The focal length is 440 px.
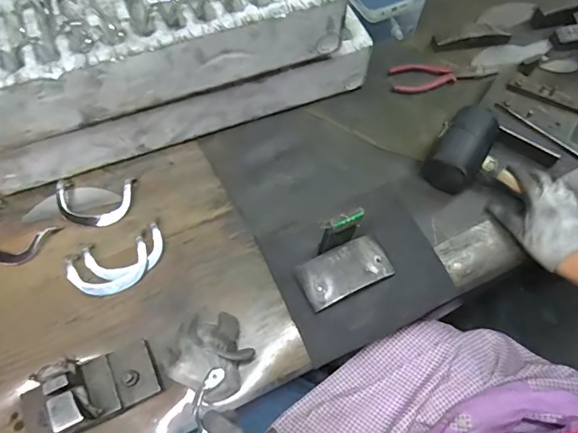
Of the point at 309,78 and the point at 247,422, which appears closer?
the point at 247,422

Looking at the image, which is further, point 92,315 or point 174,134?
point 174,134

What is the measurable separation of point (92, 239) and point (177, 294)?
0.138m

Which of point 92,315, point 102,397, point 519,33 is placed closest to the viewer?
point 102,397

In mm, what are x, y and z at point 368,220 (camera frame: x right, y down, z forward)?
(108, 5, 585)

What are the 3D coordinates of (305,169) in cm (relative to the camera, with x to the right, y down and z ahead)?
(2.4, -6.7, 62.3)

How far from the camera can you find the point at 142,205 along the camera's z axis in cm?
61.3

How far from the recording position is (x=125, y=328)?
0.524m

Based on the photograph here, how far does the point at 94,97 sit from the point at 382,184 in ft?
1.245

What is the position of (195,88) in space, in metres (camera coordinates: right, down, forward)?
(-0.113, -0.156, 0.542)

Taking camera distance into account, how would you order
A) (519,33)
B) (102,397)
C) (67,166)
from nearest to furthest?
(102,397) → (67,166) → (519,33)

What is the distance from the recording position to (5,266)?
0.566m

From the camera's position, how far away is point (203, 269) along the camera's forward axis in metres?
0.567

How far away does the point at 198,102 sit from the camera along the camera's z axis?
583 millimetres

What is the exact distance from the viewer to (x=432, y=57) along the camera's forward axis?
724 millimetres

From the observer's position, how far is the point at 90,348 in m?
0.514

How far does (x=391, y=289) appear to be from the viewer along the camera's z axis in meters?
0.537

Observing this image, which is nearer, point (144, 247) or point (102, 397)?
point (102, 397)

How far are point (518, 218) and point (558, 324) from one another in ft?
3.743

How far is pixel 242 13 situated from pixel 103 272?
351 millimetres

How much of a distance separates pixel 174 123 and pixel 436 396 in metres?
0.494

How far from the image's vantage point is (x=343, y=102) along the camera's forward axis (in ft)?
2.238

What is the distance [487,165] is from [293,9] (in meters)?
0.334
